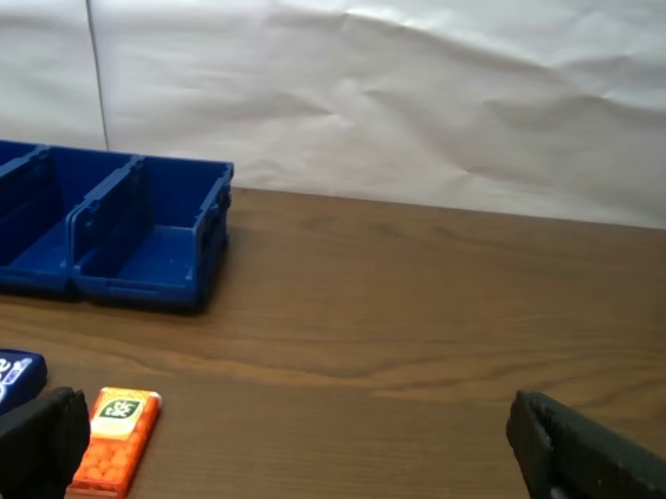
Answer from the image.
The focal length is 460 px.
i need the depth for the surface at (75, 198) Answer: 47.2 centimeters
